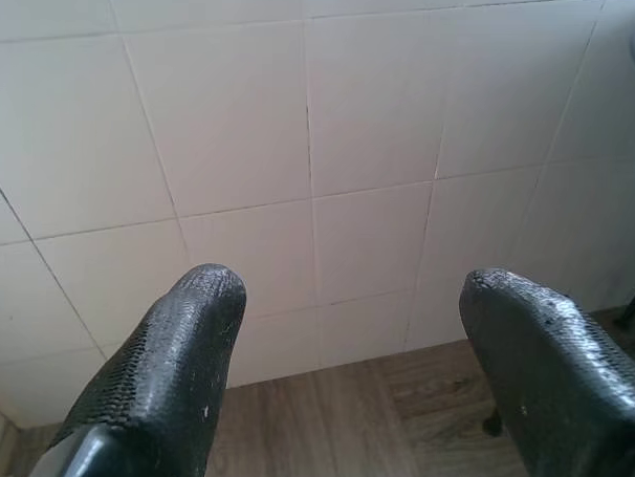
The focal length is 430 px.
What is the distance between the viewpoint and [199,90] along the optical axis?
19.22 inches

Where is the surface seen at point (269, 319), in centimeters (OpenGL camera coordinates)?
(-8.6, -14.6, -77.3)

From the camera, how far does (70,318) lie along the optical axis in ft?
2.21

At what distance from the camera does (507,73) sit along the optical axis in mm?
553

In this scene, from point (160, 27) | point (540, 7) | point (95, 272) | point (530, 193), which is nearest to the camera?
point (160, 27)

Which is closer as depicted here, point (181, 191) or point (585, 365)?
point (585, 365)

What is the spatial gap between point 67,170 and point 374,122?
1.267 ft

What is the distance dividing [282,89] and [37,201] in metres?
0.34

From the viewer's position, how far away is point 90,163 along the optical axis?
51.7cm

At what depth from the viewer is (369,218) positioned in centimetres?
66.5

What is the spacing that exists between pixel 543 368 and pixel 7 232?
65.5 cm

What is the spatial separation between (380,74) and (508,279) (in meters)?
0.48

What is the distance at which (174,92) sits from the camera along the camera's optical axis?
48.4 cm

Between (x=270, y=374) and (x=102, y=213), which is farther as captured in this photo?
(x=270, y=374)

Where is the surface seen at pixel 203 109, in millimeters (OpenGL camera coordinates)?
(-134, 152, -503)

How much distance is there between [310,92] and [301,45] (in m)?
0.06

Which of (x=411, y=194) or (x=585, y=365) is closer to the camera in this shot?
(x=585, y=365)

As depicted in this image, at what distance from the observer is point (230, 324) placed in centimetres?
9.1

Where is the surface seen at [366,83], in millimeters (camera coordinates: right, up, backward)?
(60, 192, -523)

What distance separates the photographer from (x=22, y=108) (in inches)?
18.15

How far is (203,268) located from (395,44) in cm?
48.5

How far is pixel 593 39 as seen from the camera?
1.798 feet

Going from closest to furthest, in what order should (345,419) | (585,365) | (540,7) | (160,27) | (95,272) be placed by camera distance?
(585,365)
(160,27)
(540,7)
(95,272)
(345,419)
